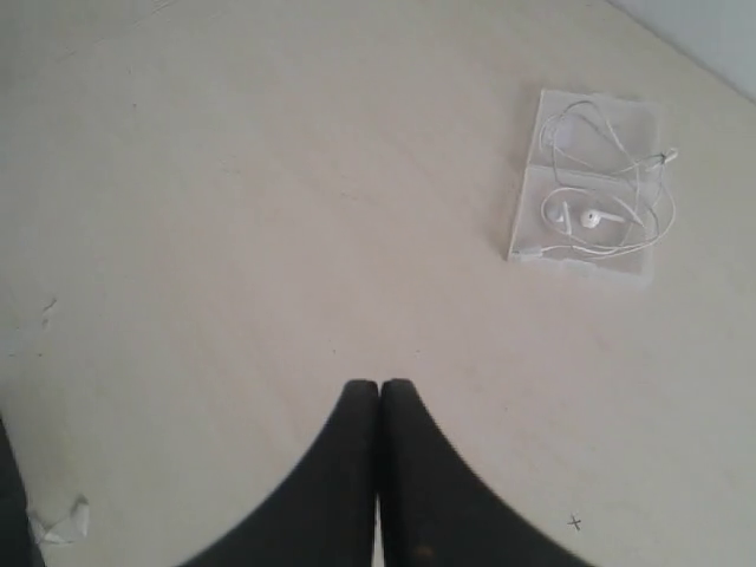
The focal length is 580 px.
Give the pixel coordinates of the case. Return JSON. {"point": [528, 213]}
